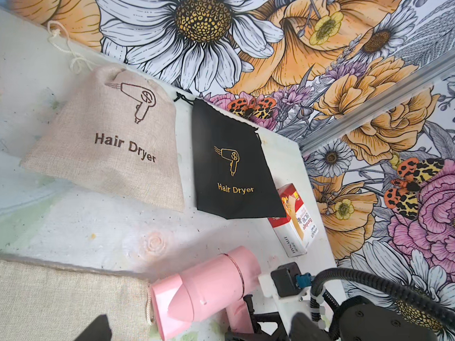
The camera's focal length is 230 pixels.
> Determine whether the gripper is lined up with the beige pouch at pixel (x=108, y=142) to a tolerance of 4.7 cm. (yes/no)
no
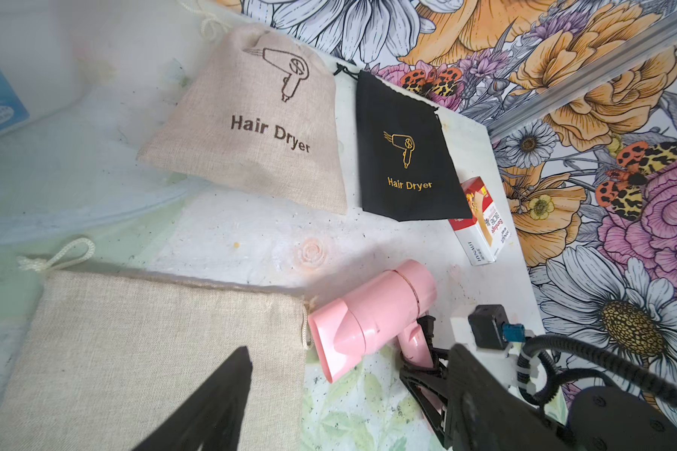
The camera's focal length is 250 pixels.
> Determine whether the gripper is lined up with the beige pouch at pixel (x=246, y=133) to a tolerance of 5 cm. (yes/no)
no
